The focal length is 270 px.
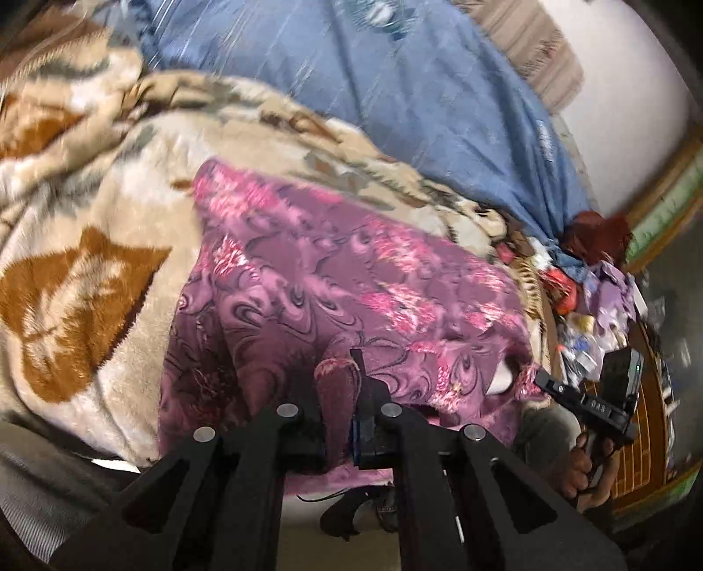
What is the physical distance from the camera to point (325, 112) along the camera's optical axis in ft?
1.287

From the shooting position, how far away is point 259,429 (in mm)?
69

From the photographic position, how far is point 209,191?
7.31 inches

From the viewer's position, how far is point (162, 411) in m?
0.119

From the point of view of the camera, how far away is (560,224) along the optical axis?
67.8cm

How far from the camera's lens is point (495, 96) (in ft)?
1.348

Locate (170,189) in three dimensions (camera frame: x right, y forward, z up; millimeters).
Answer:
(-138, 185, 81)

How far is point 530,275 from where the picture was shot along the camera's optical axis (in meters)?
0.557

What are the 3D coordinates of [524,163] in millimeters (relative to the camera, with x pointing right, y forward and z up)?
(484, 513, 314)

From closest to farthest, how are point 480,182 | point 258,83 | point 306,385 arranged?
point 306,385, point 258,83, point 480,182

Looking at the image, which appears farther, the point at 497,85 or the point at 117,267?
the point at 497,85

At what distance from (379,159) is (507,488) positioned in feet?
1.509

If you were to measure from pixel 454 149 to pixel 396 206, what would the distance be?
0.246 meters

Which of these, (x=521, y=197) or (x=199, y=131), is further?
(x=521, y=197)

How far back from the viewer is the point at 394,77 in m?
0.368

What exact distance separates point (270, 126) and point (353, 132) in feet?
0.493

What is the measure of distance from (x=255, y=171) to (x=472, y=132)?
482mm

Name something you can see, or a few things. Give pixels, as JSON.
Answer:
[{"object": "cream leaf-pattern blanket", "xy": [88, 211]}, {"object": "wooden cabinet", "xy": [646, 448]}]
